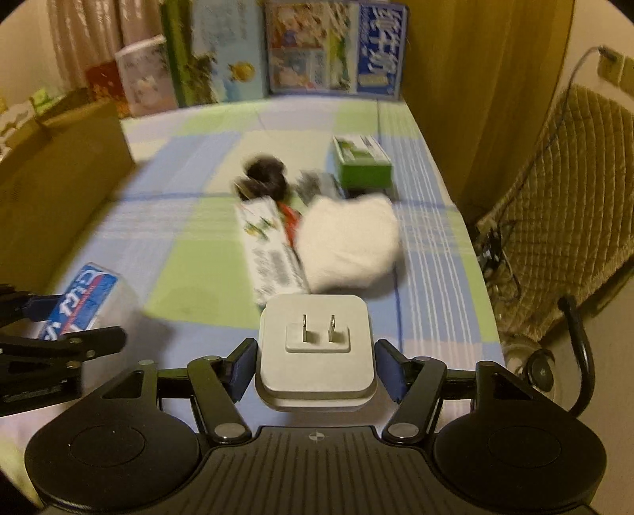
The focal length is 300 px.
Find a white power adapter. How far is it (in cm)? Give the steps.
Pixel: (316, 356)
Edge pixels: (258, 352), (372, 353)
Apparent span = sqrt((372 - 258)^2 + (353 - 352)^2) = 114 px
Physical span: about 4.9 cm
Depth = focal length * physical span / apparent span = 300 * 4.9 / 114 = 12.9 cm
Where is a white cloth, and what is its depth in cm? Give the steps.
Pixel: (346, 240)
Edge pixels: (296, 246), (398, 236)
Apparent span = sqrt((398 - 296)^2 + (246 - 236)^2) = 102 px
Physical span: about 8.4 cm
Depth = focal length * physical span / apparent span = 300 * 8.4 / 102 = 24.7 cm
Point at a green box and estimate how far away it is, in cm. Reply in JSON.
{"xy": [364, 165], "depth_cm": 29.5}
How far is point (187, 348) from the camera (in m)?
0.218
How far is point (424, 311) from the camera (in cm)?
24.0
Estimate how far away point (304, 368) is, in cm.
11.8
